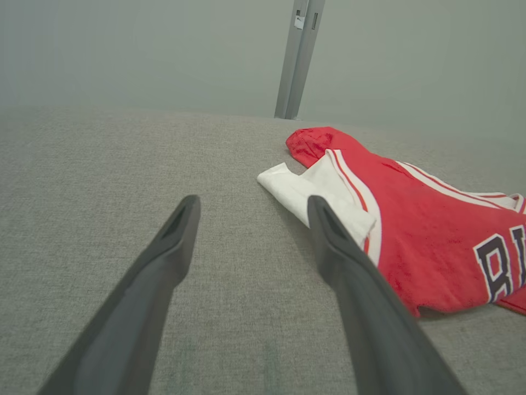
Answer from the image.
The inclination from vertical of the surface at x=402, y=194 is 71 degrees.
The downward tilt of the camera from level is 43 degrees.
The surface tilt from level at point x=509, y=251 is 37 degrees.
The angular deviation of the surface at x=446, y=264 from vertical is 66 degrees.
